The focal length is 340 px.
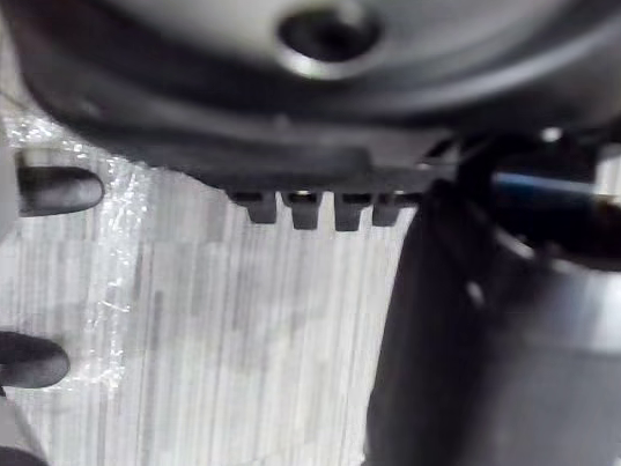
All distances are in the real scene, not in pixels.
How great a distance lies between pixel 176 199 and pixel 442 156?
583 mm

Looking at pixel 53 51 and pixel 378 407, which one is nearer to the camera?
pixel 53 51

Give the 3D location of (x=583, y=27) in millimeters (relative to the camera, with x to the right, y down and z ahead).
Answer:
(31, -24, 39)

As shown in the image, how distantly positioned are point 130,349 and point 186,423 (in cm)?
19.5

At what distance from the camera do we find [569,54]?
0.04 m

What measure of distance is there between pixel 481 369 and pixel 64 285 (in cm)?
64.4

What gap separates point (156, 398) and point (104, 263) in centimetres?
26.9

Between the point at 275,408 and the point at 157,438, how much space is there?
22.9 cm

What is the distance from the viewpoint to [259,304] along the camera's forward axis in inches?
27.00

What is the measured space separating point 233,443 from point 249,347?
213 mm

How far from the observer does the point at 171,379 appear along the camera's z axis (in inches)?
25.35

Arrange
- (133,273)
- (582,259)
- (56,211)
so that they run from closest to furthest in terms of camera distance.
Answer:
(582,259), (56,211), (133,273)

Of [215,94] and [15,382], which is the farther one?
[15,382]

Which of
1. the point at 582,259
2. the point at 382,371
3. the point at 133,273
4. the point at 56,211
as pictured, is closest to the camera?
the point at 582,259

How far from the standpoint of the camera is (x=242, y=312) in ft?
2.21

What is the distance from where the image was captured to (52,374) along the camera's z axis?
1.785 ft

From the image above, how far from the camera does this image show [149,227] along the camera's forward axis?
57.7 centimetres

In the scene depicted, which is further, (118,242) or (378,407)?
(118,242)

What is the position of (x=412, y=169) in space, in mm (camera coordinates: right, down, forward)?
(19, -12, 63)

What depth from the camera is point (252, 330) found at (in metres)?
0.69

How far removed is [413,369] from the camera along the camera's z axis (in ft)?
0.20

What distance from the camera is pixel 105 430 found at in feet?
2.01

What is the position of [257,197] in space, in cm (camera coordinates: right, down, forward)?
(-1.7, -1.1, 11.1)
